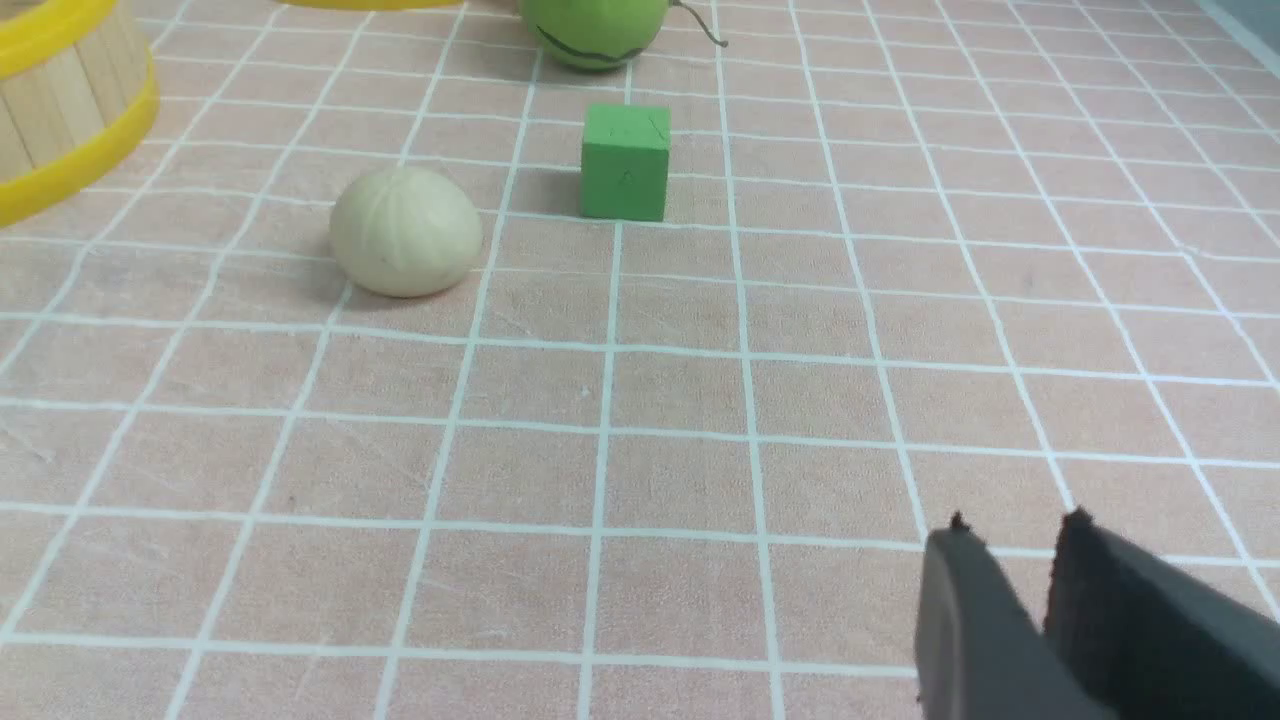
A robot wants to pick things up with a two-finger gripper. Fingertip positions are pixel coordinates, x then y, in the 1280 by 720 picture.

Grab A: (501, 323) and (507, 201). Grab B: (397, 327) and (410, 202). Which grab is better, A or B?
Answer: B

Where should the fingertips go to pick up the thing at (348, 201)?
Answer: [[300, 247], [515, 273]]

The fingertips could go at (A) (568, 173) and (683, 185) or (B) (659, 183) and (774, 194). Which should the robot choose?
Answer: A

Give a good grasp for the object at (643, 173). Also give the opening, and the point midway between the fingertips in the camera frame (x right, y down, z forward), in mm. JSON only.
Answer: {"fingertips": [[560, 175], [691, 184]], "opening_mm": 56, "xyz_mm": [-14, -84, 384]}

